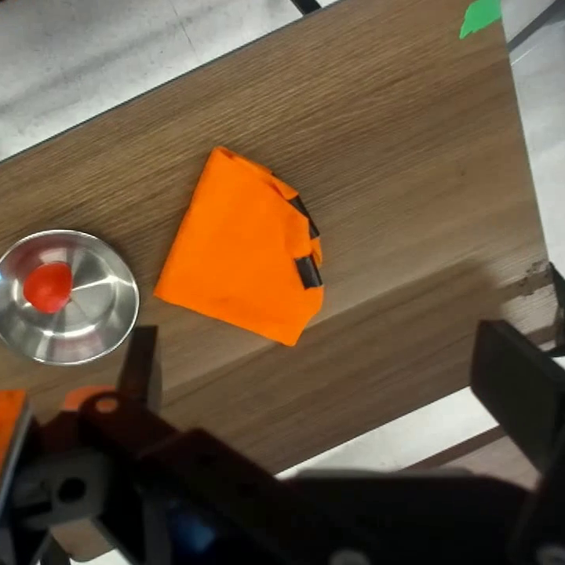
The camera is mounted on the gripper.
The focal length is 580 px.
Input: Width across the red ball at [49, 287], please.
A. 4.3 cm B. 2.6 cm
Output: A.
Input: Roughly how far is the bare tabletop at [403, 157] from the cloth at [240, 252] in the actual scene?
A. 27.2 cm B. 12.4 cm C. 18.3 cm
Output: C.
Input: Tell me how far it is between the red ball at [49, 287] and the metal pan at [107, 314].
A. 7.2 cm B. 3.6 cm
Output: A.
